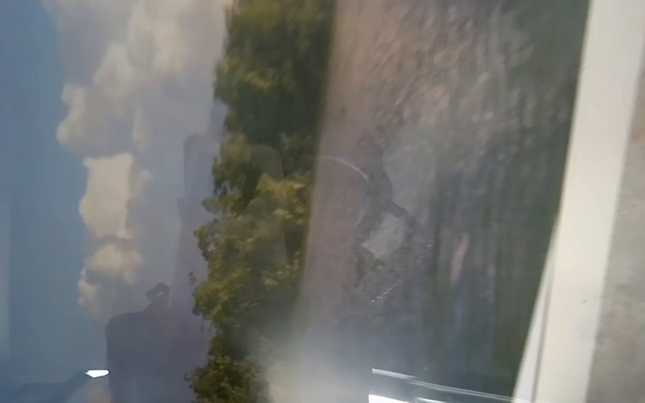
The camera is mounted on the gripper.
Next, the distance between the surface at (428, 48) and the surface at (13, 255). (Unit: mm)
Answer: 115 mm
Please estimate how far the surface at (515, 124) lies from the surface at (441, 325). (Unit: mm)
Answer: 62 mm
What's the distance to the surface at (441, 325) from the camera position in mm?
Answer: 128 mm
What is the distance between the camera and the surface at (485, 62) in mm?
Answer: 127 mm
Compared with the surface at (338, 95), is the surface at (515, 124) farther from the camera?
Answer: yes
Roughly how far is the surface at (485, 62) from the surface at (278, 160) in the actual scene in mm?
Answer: 67 mm
